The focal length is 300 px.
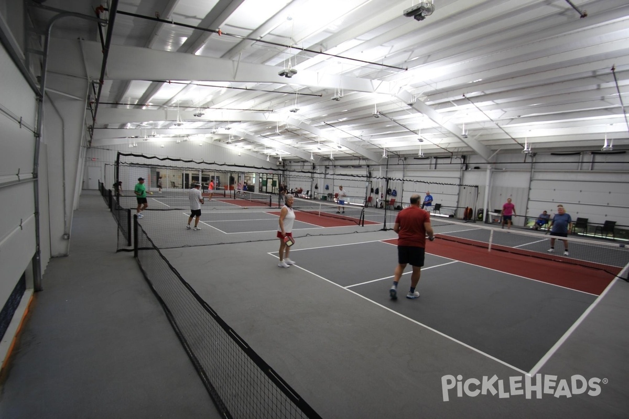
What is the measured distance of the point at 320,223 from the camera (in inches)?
618

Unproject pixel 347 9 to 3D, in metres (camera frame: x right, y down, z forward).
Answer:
(0.84, -5.13, 7.64)

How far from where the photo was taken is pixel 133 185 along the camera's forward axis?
34.0m

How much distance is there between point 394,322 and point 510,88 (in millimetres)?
12092

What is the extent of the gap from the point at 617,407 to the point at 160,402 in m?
4.63

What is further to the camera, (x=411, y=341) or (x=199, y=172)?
(x=199, y=172)

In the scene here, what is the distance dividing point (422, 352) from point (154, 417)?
10.2 feet

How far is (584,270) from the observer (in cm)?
870

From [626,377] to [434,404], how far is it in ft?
8.65

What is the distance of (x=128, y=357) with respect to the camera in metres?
3.49

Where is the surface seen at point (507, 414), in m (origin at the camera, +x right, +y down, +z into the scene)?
(1.90, 2.02, 2.94)

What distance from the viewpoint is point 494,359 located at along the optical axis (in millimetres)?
3816

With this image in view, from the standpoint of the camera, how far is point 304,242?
34.0 ft

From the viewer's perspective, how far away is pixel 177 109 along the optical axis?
19016mm

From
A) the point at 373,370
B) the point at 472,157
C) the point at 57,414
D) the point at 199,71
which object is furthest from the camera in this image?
the point at 472,157

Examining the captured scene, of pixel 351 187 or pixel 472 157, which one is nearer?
pixel 472 157

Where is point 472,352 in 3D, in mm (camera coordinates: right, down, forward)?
(2083, 1896, 3947)

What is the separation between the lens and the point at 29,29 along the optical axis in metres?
4.66

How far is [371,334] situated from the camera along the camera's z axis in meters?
4.28

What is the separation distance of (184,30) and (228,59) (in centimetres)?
157

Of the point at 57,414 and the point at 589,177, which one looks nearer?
the point at 57,414

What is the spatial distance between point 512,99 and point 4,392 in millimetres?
16733

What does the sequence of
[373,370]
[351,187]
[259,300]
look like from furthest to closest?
[351,187], [259,300], [373,370]
